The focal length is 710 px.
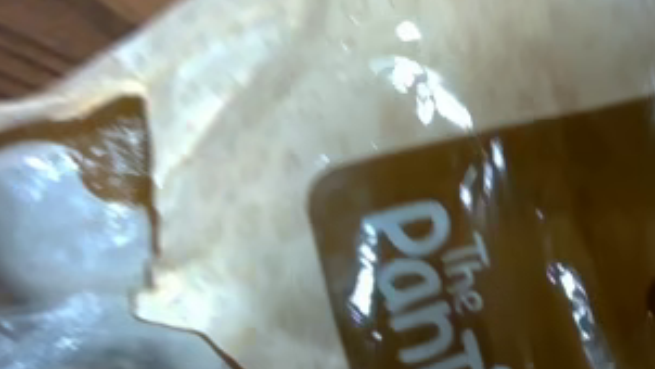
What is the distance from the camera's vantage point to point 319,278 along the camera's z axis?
0.132 metres

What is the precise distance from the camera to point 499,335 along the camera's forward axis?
0.121 meters

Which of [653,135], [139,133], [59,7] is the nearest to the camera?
[653,135]

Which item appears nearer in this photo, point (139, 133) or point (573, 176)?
point (573, 176)

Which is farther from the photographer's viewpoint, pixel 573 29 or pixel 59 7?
pixel 59 7

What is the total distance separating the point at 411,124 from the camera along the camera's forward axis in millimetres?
125

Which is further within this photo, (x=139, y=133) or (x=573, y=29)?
(x=139, y=133)

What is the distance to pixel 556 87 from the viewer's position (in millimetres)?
117

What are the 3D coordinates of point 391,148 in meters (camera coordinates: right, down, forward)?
(0.012, -0.006, 0.127)

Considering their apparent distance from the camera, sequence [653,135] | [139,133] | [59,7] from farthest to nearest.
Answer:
[59,7]
[139,133]
[653,135]

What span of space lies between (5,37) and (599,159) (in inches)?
5.59

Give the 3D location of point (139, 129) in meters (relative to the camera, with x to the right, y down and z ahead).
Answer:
(-0.036, -0.011, 0.147)

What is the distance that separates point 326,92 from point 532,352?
0.196 ft

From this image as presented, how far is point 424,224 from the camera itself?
0.124 meters

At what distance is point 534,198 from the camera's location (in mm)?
118

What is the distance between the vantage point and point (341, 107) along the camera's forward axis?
0.427 ft

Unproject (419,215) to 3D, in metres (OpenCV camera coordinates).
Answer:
(0.017, 0.006, 0.125)

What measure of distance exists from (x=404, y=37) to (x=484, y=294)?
47 millimetres

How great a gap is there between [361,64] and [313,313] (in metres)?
0.047

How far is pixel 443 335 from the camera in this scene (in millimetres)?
123

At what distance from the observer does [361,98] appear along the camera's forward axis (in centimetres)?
12.9

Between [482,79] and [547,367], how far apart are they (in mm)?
52
